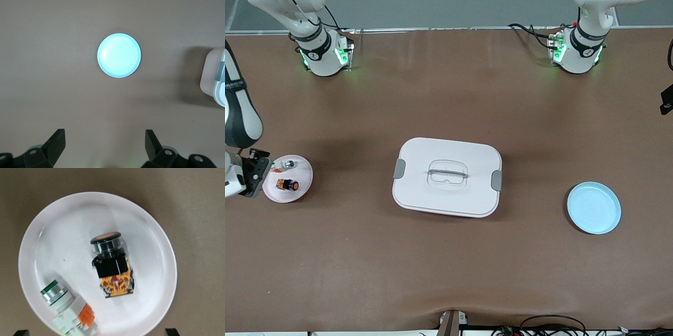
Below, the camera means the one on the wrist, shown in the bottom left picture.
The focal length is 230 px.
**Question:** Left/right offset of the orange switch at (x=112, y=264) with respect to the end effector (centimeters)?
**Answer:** 1.2 centimeters right

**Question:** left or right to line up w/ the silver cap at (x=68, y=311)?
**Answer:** left

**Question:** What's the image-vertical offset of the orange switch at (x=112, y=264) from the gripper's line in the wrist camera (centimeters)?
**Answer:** 3.5 centimeters up

